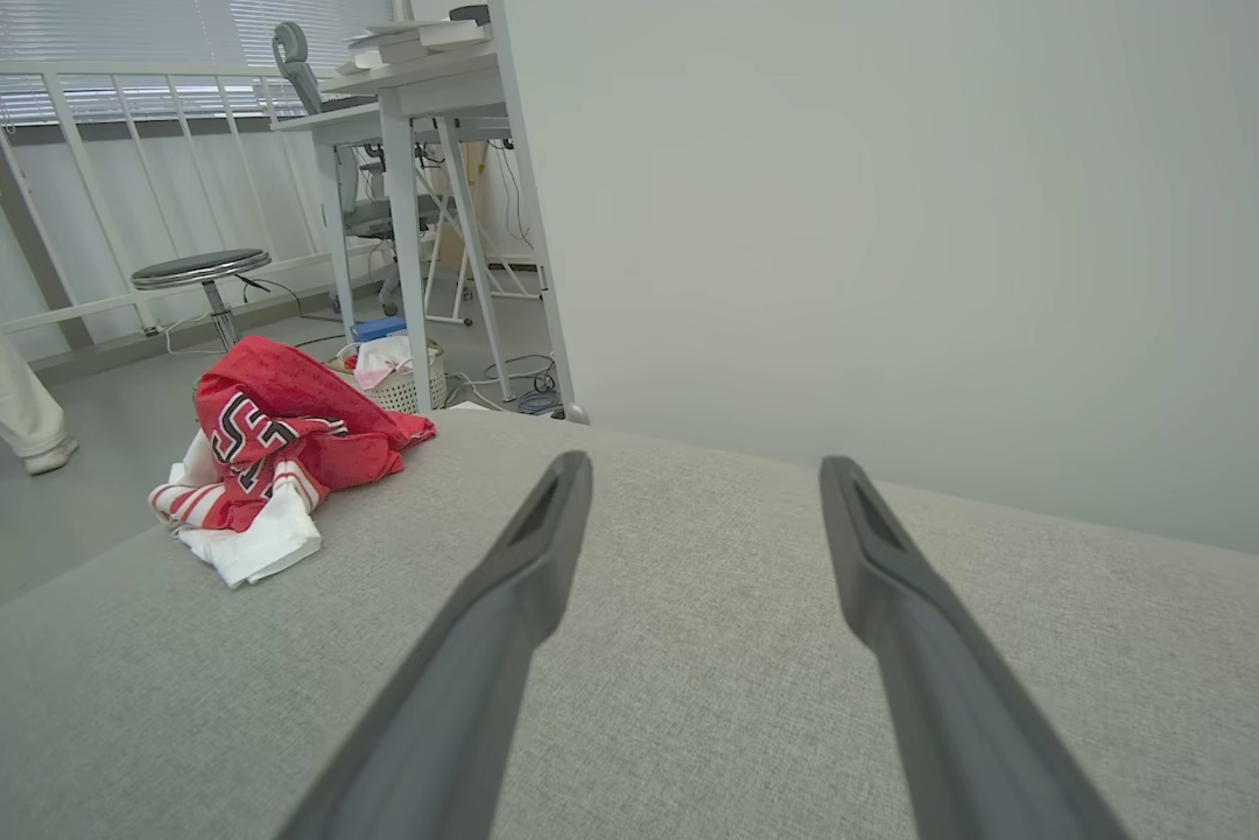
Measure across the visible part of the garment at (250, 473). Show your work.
Real span: about 16.2 cm
Opposite edges: (184, 540), (343, 381)
Apparent span = sqrt((343 - 184)^2 + (540 - 381)^2) = 225 px
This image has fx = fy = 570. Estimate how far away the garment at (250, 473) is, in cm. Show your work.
Depth = focal length * real span / apparent span = 570 * 16.2 / 225 = 41.0 cm
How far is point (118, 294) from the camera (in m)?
2.292
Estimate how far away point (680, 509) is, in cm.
39.0
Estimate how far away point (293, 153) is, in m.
2.697
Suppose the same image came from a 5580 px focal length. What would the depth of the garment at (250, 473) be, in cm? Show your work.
Depth = focal length * real span / apparent span = 5580 * 16.2 / 225 = 401.8 cm
